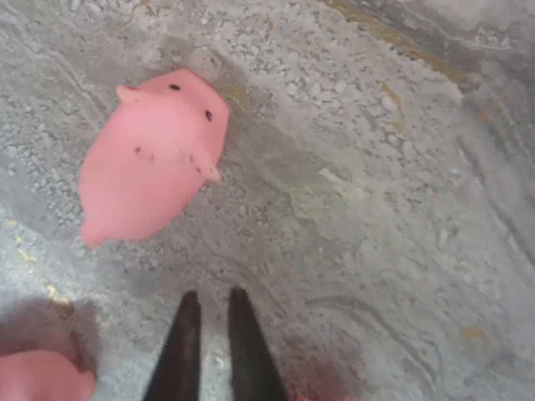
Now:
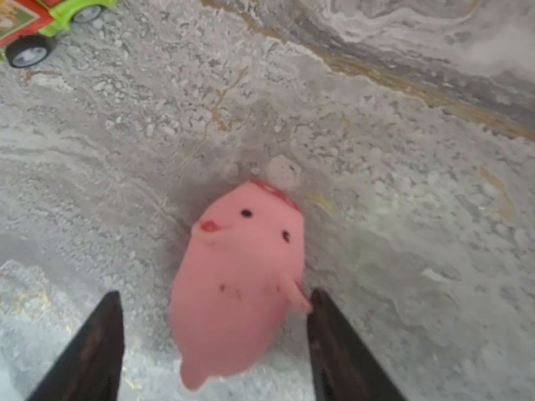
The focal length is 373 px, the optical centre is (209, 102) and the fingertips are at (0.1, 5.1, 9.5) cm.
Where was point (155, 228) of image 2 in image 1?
[69, 104]
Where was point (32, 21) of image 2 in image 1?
out of view
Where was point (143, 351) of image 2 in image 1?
[41, 223]
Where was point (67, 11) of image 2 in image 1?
out of view
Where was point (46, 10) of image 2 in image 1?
out of view
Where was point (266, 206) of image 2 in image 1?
[193, 84]
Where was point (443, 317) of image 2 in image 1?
[332, 213]
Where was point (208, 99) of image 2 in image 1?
out of view
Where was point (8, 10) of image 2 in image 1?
out of view
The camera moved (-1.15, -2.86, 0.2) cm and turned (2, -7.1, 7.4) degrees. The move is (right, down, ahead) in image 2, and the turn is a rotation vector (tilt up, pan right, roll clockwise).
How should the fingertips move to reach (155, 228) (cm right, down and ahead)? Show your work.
Match in image 1: (69, 104)
Lens distortion: small, but non-square pixels can throw off triangulation
Depth by eye ≈ 12.1 cm
Right of the camera ≈ -1.8 cm
Down from the camera ≈ 3.9 cm
From the fingertips = (right, down, depth) − fingertips = (-1.8, 3.9, 12.1) − (0.1, 5.1, 9.5) = (-1.9, -1.2, 2.6) cm
Between the fingers? no
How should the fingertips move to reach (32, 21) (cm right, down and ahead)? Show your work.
Match in image 1: out of view, so can't triangulate
Depth by eye ≈ 10.8 cm
Right of the camera = (x − centre x) × depth / focal length = (32 − 209) × 10.8 / 373 = -5.1 cm
Down from the camera = (y − centre y) × depth / focal length = (21 − 102) × 10.8 / 373 = -2.3 cm
From the fingertips = (right, down, depth) − fingertips = (-5.1, -2.3, 10.8) − (0.1, 5.1, 9.5) = (-5.2, -7.4, 1.3) cm
Between the fingers? no
